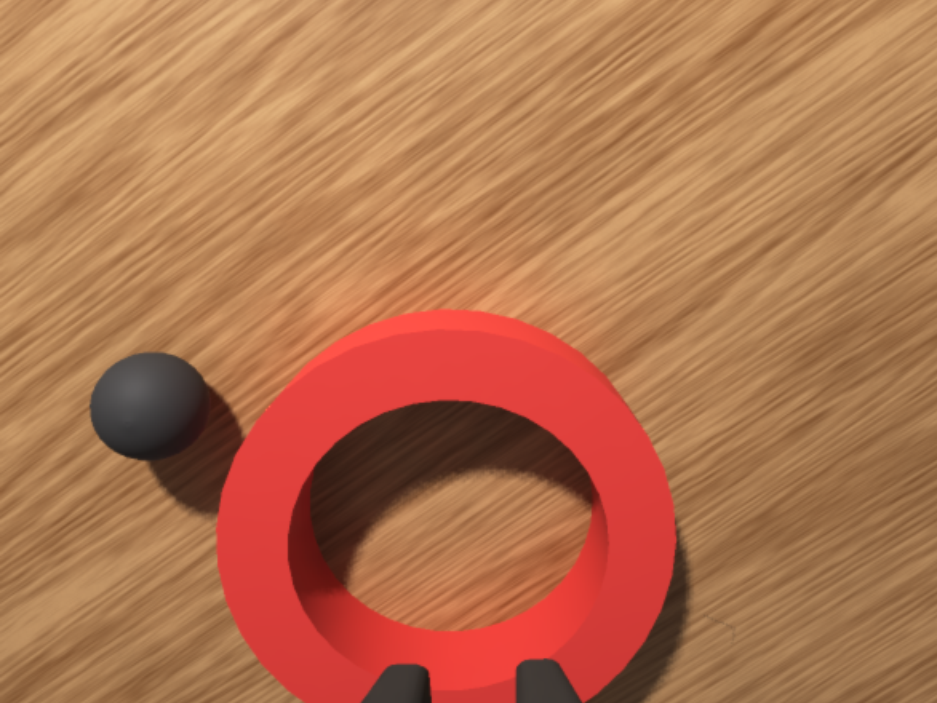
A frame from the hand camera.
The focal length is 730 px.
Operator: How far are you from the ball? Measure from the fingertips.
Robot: about 0.095 m
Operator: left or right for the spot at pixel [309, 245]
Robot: left
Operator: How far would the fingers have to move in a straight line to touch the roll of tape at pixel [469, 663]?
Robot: about 0.078 m
